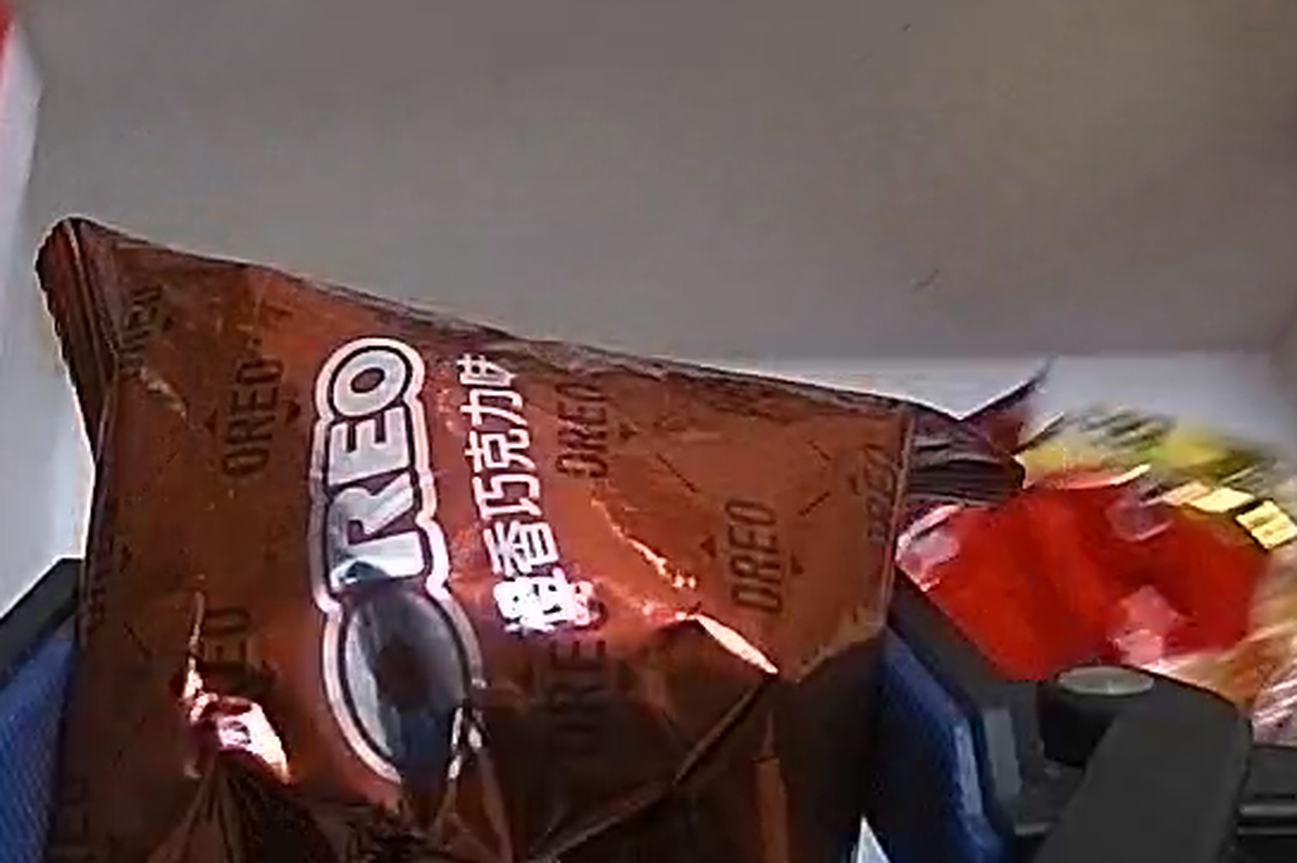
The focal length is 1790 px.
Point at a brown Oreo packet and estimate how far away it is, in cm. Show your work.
Position in the image: (432, 609)
Edges: (80, 634), (860, 808)
Span in the image = √((860 - 80)² + (808 - 634)²) = 799 px
True span ≈ 5.9 cm
Distance = focal length × true span / span in the image = 1790 × 5.9 / 799 = 13.2 cm
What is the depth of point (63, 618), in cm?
13.1
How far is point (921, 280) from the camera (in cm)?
35.6
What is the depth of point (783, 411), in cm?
13.4
